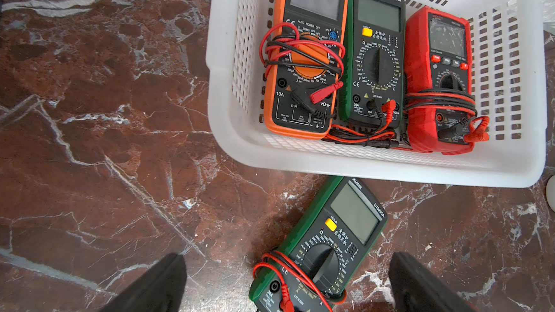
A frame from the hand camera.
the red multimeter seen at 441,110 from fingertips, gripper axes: Right: 18.6cm, up: 0.5cm and forward: 18.3cm.
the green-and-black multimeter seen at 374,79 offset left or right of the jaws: Right: 10.7cm.
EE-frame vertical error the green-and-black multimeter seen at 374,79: Up: 3.5cm.
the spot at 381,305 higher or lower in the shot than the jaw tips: Lower.
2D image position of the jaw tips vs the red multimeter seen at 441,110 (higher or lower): Lower.
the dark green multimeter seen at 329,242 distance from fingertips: 15.5cm.
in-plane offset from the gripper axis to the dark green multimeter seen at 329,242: Right: 4.7cm and down: 10.8cm.
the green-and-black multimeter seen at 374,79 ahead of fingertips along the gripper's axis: 20.3cm.
